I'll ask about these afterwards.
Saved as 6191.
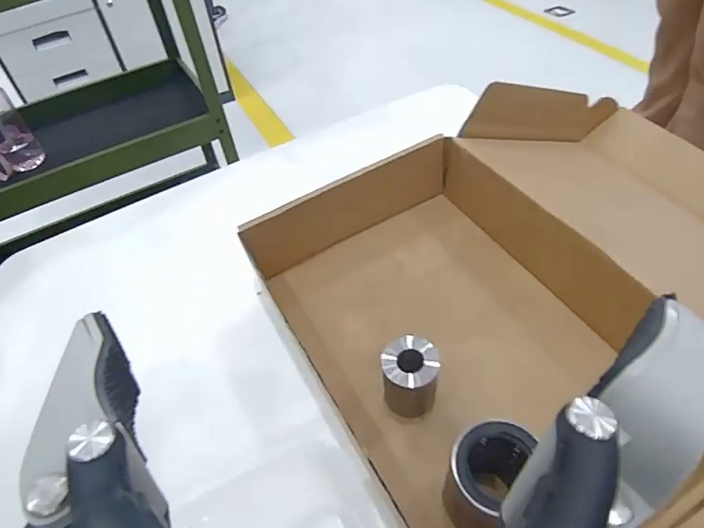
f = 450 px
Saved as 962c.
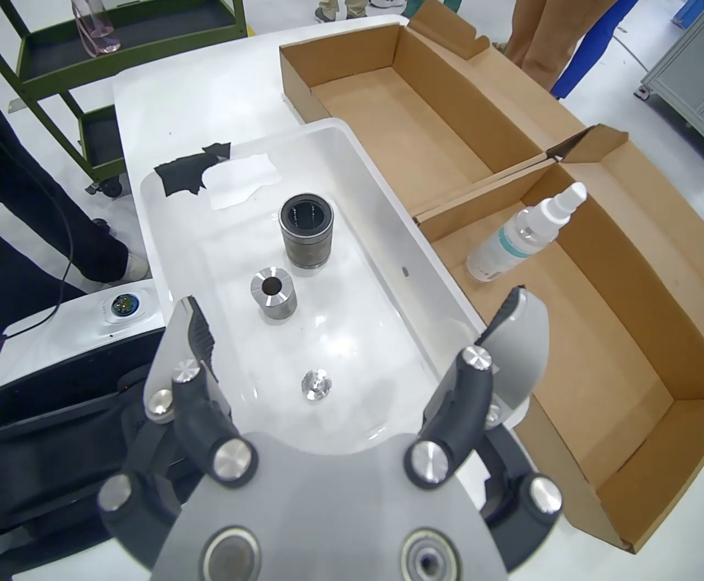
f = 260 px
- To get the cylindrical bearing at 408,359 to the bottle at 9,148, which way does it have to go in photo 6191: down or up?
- up
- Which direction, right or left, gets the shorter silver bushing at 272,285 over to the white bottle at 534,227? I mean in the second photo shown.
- right
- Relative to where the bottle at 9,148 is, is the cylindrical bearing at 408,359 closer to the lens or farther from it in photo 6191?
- closer
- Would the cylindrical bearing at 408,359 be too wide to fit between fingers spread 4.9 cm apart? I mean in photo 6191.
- no
